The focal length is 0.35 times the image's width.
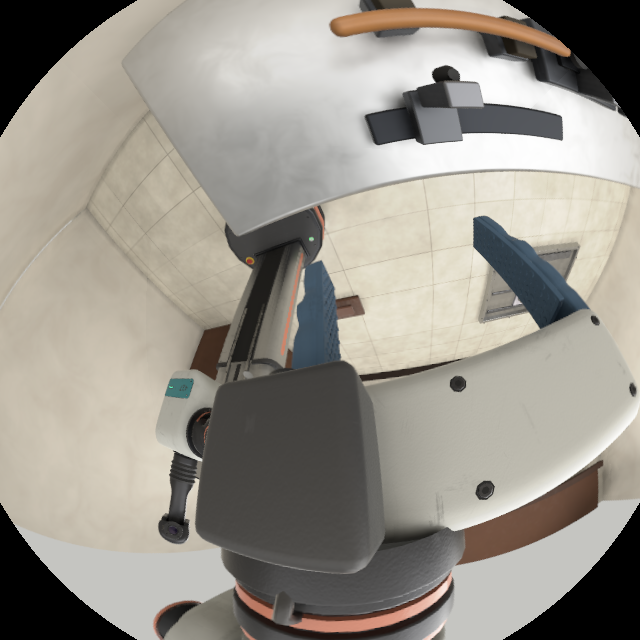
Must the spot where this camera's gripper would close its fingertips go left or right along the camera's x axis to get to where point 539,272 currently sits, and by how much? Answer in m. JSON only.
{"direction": "right", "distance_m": 0.088}

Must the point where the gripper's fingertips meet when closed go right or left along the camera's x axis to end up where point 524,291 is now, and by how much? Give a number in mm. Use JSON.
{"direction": "right", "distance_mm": 91}

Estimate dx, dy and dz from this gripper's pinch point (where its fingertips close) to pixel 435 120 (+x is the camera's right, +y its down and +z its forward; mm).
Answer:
(122, -192, 17)

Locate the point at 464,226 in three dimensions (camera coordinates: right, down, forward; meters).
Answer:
(0.865, -0.560, 1.051)

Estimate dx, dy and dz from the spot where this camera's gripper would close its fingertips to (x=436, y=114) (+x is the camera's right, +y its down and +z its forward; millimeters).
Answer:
(122, -197, 11)

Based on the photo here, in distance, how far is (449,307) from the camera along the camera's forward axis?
1.62 meters

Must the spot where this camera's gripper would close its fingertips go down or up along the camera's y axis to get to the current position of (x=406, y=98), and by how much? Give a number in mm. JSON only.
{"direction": "up", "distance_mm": 217}

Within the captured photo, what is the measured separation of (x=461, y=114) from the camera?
148mm

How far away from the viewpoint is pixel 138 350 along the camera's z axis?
1397mm

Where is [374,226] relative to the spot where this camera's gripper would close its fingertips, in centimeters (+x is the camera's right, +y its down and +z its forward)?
(30.3, -50.1, 102.3)

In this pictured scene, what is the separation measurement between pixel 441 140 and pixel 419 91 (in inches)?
2.59

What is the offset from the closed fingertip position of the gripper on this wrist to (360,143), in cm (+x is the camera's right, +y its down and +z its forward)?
(4.8, -20.3, 9.1)

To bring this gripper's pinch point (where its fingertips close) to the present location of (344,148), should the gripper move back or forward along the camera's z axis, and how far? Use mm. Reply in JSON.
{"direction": "forward", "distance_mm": 99}

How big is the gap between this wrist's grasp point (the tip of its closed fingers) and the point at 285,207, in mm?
238

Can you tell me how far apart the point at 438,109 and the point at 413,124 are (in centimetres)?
3.9

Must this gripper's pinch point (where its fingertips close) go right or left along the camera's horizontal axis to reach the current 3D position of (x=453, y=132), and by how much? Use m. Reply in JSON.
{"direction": "right", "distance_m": 0.147}

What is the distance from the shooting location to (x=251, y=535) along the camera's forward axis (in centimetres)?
2.1

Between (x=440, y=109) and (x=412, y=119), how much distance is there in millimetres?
37

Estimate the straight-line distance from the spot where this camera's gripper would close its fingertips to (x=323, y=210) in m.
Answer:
1.13

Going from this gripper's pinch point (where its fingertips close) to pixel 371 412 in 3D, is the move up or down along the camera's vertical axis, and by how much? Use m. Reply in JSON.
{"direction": "down", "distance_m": 0.048}
